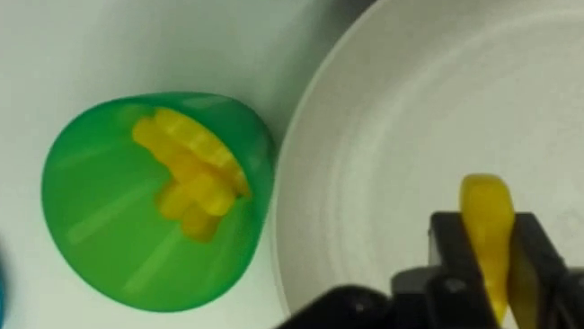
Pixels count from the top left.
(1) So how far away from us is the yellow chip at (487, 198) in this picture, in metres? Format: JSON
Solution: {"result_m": 0.164}
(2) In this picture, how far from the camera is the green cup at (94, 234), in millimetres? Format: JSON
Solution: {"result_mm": 259}
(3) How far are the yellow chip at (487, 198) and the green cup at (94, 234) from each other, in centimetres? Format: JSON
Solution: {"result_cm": 15.7}
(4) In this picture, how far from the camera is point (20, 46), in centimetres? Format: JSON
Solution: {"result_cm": 31.1}
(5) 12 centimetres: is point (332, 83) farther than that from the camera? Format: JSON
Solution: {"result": true}
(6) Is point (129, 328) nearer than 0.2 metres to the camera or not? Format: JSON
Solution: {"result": false}
